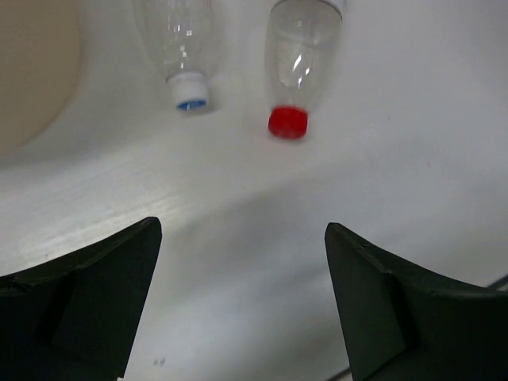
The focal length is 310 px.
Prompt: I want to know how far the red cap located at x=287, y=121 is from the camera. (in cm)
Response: about 24.4 cm

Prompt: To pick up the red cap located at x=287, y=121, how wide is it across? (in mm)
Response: about 31 mm

